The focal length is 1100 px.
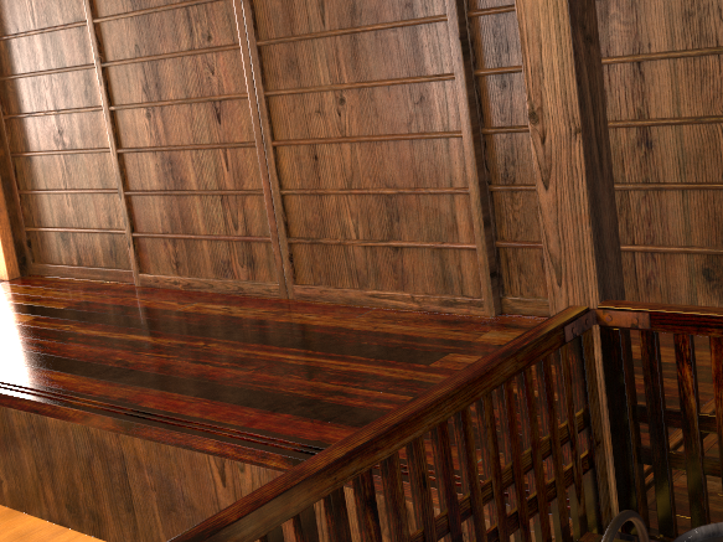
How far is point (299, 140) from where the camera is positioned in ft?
13.5

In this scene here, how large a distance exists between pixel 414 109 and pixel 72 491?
1.70 m

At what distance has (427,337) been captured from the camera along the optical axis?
11.9ft

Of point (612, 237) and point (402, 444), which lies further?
point (612, 237)

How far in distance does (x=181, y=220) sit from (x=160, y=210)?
137 millimetres

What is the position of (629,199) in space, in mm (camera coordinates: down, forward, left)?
(-221, 3389, -813)

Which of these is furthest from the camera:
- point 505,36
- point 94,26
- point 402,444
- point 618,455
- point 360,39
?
point 94,26

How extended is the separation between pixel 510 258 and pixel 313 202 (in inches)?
33.1

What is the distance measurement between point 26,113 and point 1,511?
2188mm

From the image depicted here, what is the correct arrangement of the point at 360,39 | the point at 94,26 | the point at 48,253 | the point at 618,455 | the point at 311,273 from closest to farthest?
the point at 618,455
the point at 360,39
the point at 311,273
the point at 94,26
the point at 48,253

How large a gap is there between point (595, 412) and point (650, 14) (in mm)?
1575

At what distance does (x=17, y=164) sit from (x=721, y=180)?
3567 mm

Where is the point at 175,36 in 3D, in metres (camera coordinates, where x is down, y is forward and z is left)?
(-0.95, 4.40, 0.76)

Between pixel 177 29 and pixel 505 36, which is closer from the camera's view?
pixel 505 36

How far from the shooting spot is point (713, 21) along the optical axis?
3079 mm

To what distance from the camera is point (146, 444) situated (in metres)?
3.20

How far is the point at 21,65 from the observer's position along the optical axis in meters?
5.20

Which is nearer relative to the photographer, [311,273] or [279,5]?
[279,5]

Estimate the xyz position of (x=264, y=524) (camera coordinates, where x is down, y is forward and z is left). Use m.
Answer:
(0.31, 1.38, 0.12)

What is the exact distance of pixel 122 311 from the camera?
4545 mm

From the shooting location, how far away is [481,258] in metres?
3.72

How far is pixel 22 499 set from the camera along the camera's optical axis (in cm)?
376

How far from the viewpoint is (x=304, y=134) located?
4.10 m
